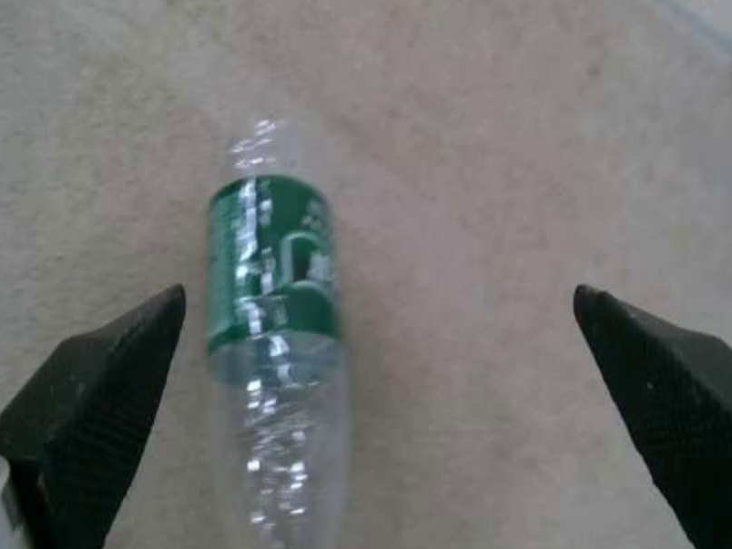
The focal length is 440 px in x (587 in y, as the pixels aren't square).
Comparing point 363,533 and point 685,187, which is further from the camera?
point 685,187

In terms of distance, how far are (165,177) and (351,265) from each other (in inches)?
4.14

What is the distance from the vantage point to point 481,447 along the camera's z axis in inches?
9.29

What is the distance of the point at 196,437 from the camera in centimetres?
18.7

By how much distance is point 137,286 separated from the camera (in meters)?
0.202

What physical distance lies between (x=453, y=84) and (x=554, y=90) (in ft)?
0.366

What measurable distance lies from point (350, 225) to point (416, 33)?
0.170 meters

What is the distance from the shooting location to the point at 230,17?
0.292 m

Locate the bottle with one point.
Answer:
[276,327]

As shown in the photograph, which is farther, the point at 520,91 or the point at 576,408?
the point at 520,91

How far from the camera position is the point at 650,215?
382mm

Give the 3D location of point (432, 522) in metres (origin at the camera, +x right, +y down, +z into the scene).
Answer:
(0.032, 0.089, 0.211)

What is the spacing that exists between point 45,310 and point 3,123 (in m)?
0.078

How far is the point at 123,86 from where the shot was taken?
23.8cm

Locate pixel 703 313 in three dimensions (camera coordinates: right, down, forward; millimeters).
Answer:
(265, 23, 359)

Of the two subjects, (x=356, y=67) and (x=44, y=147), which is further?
(x=356, y=67)

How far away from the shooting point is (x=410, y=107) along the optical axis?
32.0 cm

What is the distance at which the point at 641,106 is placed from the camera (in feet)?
1.473
